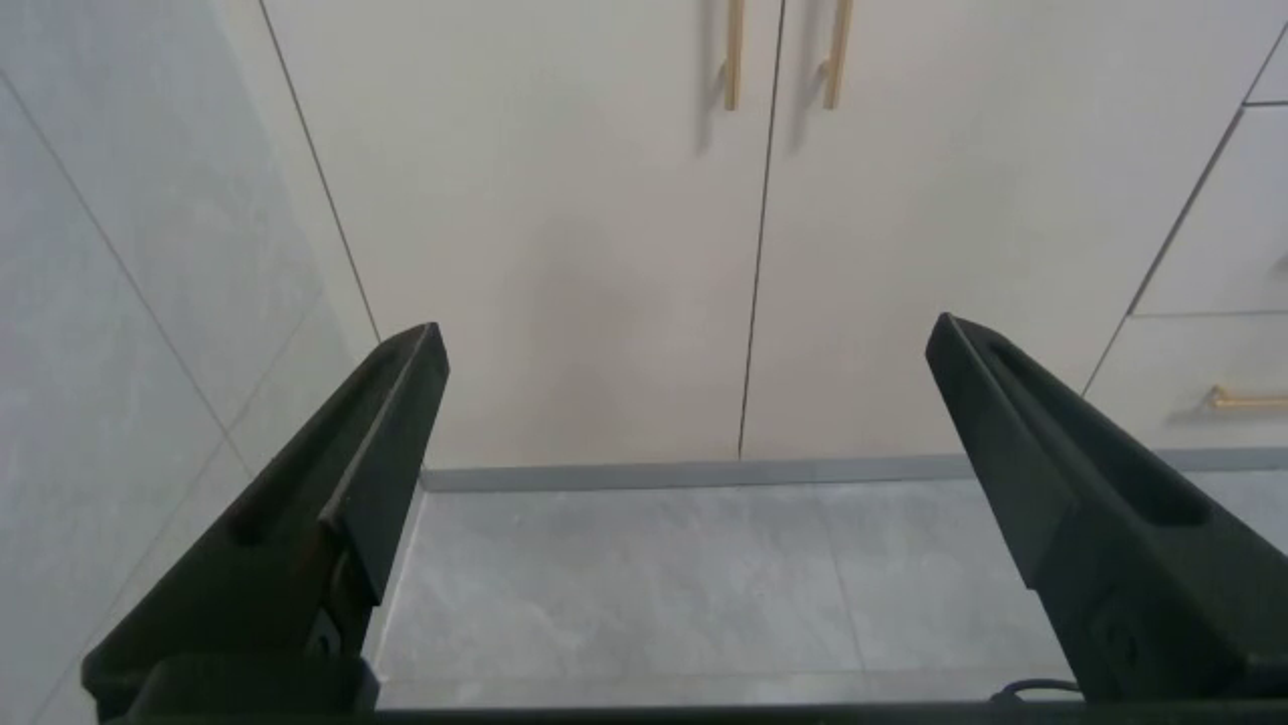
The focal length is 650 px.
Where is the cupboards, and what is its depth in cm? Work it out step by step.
Location: (584, 222)
Edges: (347, 233), (1166, 233)
Apparent span = 1166 - 347 = 819 px
Real span ≈ 75.4 cm
Depth = focal length · real span / apparent span = 650 · 75.4 / 819 = 59.8 cm
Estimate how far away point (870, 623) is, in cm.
74.7
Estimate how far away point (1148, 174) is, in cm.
55.2
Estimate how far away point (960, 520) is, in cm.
83.1
